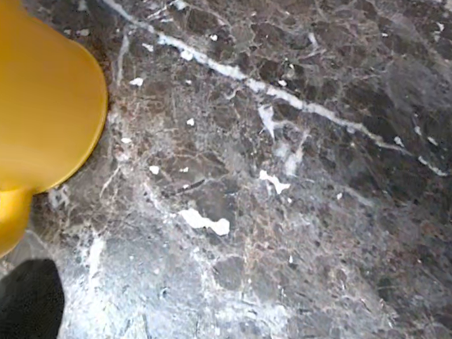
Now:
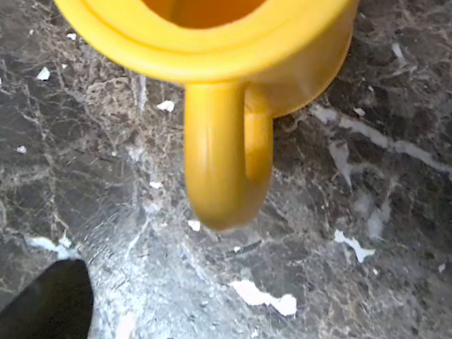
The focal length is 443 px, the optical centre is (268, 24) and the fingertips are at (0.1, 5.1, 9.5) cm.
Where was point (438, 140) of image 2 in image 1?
[340, 103]
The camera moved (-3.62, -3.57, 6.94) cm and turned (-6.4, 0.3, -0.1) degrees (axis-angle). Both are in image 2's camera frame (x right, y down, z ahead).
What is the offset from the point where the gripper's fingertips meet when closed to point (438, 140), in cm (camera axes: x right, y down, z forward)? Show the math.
Same point in image 1: (340, 103)
Lens distortion: small
With the camera's turn undone = (340, 103) rotated by (6.4, -0.3, 0.1) degrees = (337, 53)
Disparity in x = 337 - 438 = -101 px
Pixels from centre = 337 - 268 = 69 px
Depth = (focal length · move right - pixels from centre · move ahead) / disparity = (443 · (-3.62) - 69 · 6.94) / (-101) = (-1603.66 - 478.86) / (-101) = -2082.52 / (-101) = 20.6 cm
Right of the camera ≈ 7.9 cm
Down from the camera ≈ 5.1 cm
From the fingertips = (right, down, depth) - fingertips = (7.9, 5.1, 20.6) - (0.1, 5.1, 9.5) = (7.8, 0.0, 11.1) cm
Between the fingers? no
